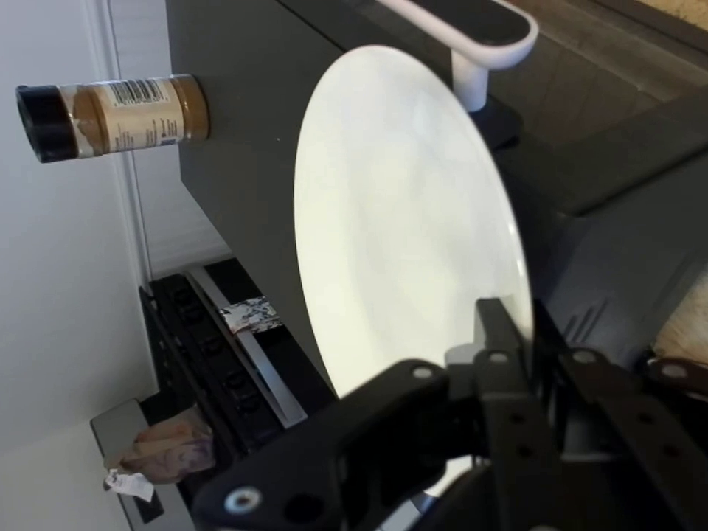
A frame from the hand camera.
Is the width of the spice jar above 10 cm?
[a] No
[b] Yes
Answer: [a]
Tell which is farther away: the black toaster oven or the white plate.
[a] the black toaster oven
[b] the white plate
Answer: [a]
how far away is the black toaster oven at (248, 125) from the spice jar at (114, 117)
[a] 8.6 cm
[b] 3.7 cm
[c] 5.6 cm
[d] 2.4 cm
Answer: [a]
